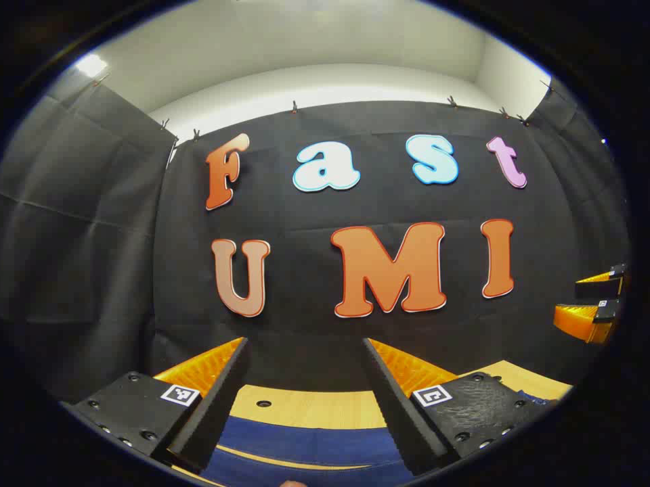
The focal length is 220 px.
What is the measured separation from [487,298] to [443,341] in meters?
0.230

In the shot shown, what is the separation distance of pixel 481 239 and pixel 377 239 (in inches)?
14.54

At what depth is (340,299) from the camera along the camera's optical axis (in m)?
0.685

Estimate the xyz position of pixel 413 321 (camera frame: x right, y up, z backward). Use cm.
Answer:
(30.2, -29.4, -64.4)

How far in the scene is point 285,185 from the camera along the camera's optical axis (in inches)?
30.12

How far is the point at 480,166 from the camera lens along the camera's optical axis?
0.618 meters

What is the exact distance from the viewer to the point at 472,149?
63.7 cm

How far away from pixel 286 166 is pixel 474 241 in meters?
0.747

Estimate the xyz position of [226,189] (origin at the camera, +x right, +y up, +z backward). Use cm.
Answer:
(-40.5, 26.2, -80.9)

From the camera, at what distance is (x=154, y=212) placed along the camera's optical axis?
80.5cm

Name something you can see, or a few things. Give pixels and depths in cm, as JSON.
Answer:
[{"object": "wooden table", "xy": [307, 406], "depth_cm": 58.2}]

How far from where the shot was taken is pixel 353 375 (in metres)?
0.669

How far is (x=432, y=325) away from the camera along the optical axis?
0.633m

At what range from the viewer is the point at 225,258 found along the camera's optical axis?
2.515 ft

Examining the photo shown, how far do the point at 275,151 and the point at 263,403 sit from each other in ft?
3.762
